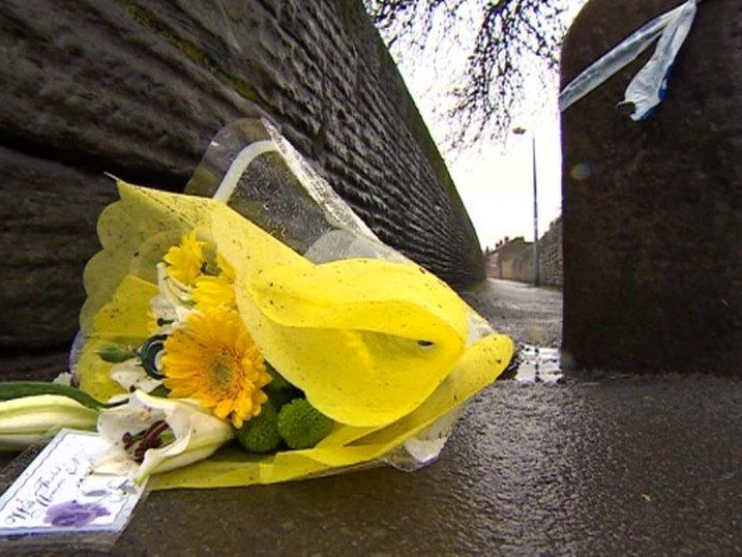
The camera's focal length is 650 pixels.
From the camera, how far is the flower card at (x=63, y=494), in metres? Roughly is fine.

approx. 0.41 metres

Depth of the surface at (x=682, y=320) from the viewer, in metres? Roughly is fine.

approx. 0.88 metres

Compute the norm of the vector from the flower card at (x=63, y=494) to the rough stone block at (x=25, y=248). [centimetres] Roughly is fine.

approx. 42 centimetres

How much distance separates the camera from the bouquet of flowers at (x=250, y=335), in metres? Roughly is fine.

approx. 0.43 metres

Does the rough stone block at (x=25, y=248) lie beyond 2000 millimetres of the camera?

no

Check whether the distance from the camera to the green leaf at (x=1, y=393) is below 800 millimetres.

yes

